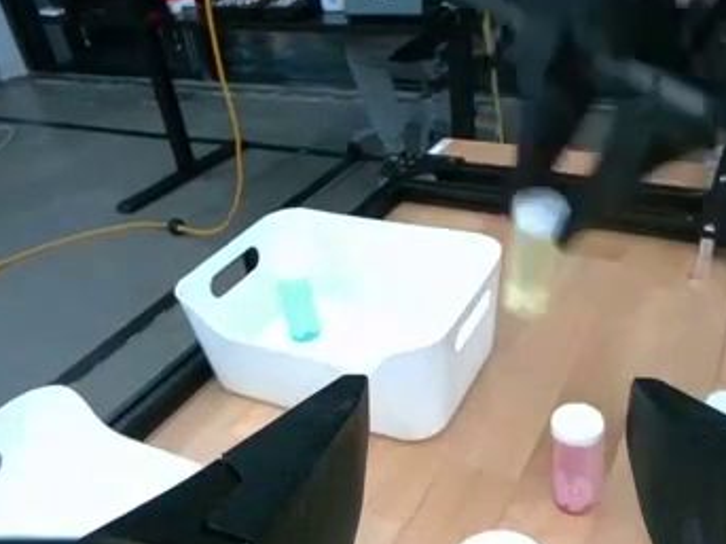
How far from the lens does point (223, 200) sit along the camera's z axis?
3022 millimetres

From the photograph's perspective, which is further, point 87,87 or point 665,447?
point 87,87

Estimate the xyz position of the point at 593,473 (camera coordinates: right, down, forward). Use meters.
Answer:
(0.124, 0.108, 0.354)

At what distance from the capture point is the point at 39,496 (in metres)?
0.391

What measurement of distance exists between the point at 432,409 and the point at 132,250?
2.477m

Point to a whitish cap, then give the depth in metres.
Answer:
(540, 214), 0.316 metres

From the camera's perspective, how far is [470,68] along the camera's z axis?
2.271 meters

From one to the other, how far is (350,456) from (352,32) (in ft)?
6.751

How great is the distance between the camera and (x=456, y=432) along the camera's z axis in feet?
1.444

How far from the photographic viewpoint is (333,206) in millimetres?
2844

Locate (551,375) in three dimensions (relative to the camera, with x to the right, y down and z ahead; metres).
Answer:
(0.134, 0.073, 0.472)

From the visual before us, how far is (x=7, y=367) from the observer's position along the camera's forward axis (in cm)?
212.7

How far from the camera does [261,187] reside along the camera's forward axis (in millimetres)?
3080

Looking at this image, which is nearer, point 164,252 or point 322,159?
point 164,252

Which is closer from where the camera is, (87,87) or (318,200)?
(318,200)

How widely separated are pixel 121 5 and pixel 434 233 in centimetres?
244.4

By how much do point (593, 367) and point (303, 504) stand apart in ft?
1.424

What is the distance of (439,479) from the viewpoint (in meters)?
0.409
